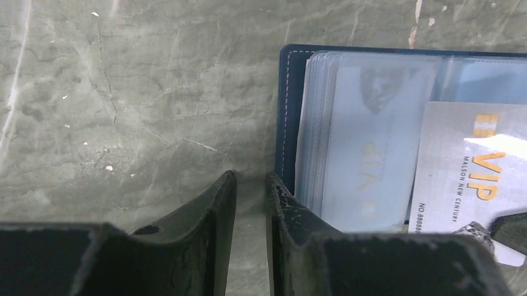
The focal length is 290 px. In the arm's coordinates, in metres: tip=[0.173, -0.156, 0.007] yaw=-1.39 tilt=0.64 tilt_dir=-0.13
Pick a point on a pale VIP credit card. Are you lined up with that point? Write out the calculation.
Pale VIP credit card: pixel (483, 164)
Spot straight below the gripper: (248, 172)
Error right in the image ~ 0.109 m
Error up in the image ~ 0.009 m
Image right, in the arm's axes = (cos(yaw), sin(yaw)) = (cos(-1.39), sin(-1.39)) = (0.180, -0.984)
Image up, in the arm's axes = (-sin(yaw), cos(yaw)) = (0.984, 0.180)
Move = error right * image right + error up * image up = 0.109 * (0.180, -0.984) + 0.009 * (0.984, 0.180) = (0.028, -0.106) m
New position = tip + move = (0.173, -0.156) + (0.028, -0.106) = (0.201, -0.262) m
Distance to move = sqrt(0.028**2 + (-0.106)**2) = 0.110 m
Lined up (within 0.02 m)? 0.110 >= 0.02, so no
